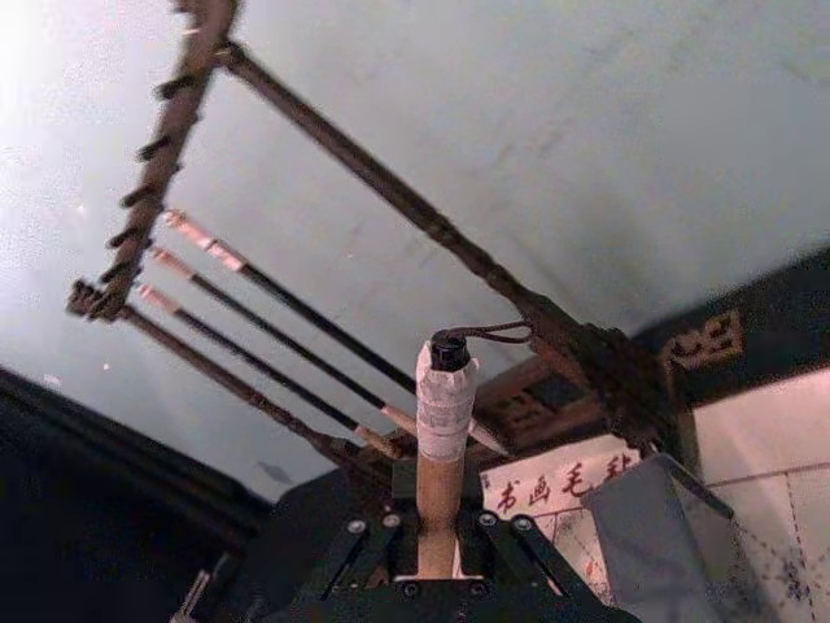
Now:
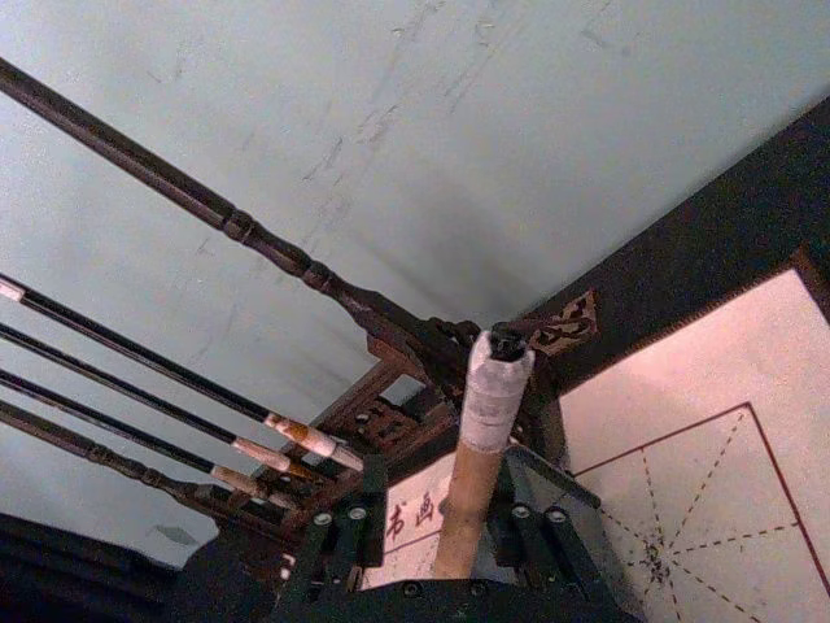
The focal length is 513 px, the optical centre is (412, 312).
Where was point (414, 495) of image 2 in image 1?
[529, 476]
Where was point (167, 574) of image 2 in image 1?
[262, 506]
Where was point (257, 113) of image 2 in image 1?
[438, 115]
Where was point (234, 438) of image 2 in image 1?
[383, 404]
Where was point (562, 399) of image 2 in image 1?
[697, 412]
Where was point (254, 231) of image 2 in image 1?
[453, 235]
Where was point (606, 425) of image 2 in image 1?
[745, 444]
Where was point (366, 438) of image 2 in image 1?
[501, 420]
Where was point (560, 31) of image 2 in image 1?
[758, 61]
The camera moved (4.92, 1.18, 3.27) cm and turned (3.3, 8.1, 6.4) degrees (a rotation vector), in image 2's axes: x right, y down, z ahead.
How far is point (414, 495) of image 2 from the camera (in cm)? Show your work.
Same point in image 1: (529, 476)
Lens distortion: small
Corrected for the turn = (529, 476) rotated by (-3.3, -8.1, -6.4) degrees = (475, 495)
Disparity in x = 475 − 414 = 61 px
Pixels from centre = 475 − 412 = 63 px
Depth = (focal length × move right − pixels from centre × move ahead) / disparity = (513 × 4.92 − 63 × 3.27) / 61 = (2523.96 − 206.01) / 61 = 2317.95 / 61 = 38.0 cm
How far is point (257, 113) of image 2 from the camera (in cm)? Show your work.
Same point in image 1: (438, 115)
Lens distortion: small
Corrected for the turn = (438, 115) rotated by (-3.3, -8.1, -6.4) degrees = (345, 150)
Disparity in x = 345 − 257 = 88 px
Pixels from centre = 345 − 412 = -67 px
Depth = (focal length × move right − pixels from centre × move ahead) / disparity = (513 × 4.92 − (-67) × 3.27) / 88 = (2523.96 − (-219.09)) / 88 = 2743.05 / 88 = 31.2 cm
